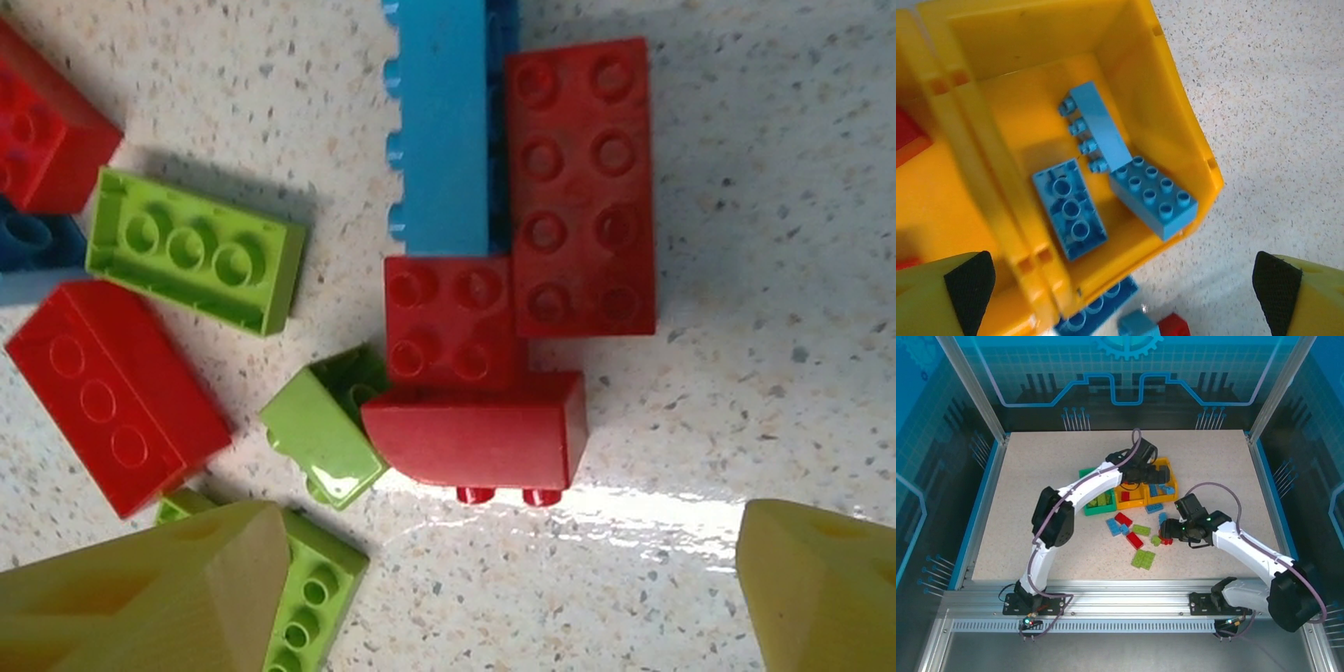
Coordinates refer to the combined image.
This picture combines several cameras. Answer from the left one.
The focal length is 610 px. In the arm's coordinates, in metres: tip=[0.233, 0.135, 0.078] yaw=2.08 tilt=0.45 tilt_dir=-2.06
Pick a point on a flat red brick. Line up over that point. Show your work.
Flat red brick: pixel (582, 189)
Where the gripper would land: (554, 452)
Gap right in the picture ≈ 0.003 m
Gap up in the picture ≈ 0.055 m
Picture right, in the arm's axes = (cos(yaw), sin(yaw)) = (cos(2.08), sin(2.08)) = (-0.487, 0.873)
Picture up, in the arm's axes = (-sin(yaw), cos(yaw)) = (-0.873, -0.487)
Move = gap right × picture right + gap up × picture up = 0.003 × (-0.487, 0.873) + 0.055 × (-0.873, -0.487) = (-0.049, -0.024) m
Goal = tip + move = (0.233, 0.135) + (-0.049, -0.024) = (0.184, 0.111) m
Length of the move = √((-0.049)² + (-0.024)²) = 0.055 m
Lined up before the move (within 0.02 m)? 0.055 ≥ 0.02, so no
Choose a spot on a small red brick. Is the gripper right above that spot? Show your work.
Small red brick: pixel (452, 321)
Where the gripper would land: (554, 452)
Gap right in the picture ≈ -0.027 m
Gap up in the picture ≈ 0.026 m
Picture right, in the arm's axes = (cos(yaw), sin(yaw)) = (cos(2.08), sin(2.08)) = (-0.487, 0.873)
Picture up, in the arm's axes = (-sin(yaw), cos(yaw)) = (-0.873, -0.487)
Move = gap right × picture right + gap up × picture up = -0.027 × (-0.487, 0.873) + 0.026 × (-0.873, -0.487) = (-0.010, -0.036) m
Goal = tip + move = (0.233, 0.135) + (-0.010, -0.036) = (0.223, 0.099) m
Length of the move = √((-0.010)² + (-0.036)²) = 0.037 m
Lined up (within 0.02 m)? 0.037 ≥ 0.02, so no
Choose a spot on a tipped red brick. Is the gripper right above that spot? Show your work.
Tipped red brick: pixel (476, 430)
Where the gripper would land: (554, 452)
Gap right in the picture ≈ -0.018 m
Gap up in the picture ≈ 0.003 m
Picture right, in the arm's axes = (cos(yaw), sin(yaw)) = (cos(2.08), sin(2.08)) = (-0.487, 0.873)
Picture up, in the arm's axes = (-sin(yaw), cos(yaw)) = (-0.873, -0.487)
Move = gap right × picture right + gap up × picture up = -0.018 × (-0.487, 0.873) + 0.003 × (-0.873, -0.487) = (0.006, -0.017) m
Goal = tip + move = (0.233, 0.135) + (0.006, -0.017) = (0.239, 0.118) m
Length of the move = √(0.006² + (-0.017)²) = 0.018 m
Lined up (within 0.02 m)? 0.018 < 0.02, so yes
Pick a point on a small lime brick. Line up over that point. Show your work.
Small lime brick: pixel (328, 430)
Where the gripper would land: (554, 452)
Gap right in the picture ≈ -0.055 m
Gap up in the picture ≈ 0.001 m
Picture right, in the arm's axes = (cos(yaw), sin(yaw)) = (cos(2.08), sin(2.08)) = (-0.487, 0.873)
Picture up, in the arm's axes = (-sin(yaw), cos(yaw)) = (-0.873, -0.487)
Move = gap right × picture right + gap up × picture up = -0.055 × (-0.487, 0.873) + 0.001 × (-0.873, -0.487) = (0.026, -0.049) m
Goal = tip + move = (0.233, 0.135) + (0.026, -0.049) = (0.259, 0.086) m
Length of the move = √(0.026² + (-0.049)²) = 0.055 m
Lined up before the move (within 0.02 m)? 0.055 ≥ 0.02, so no
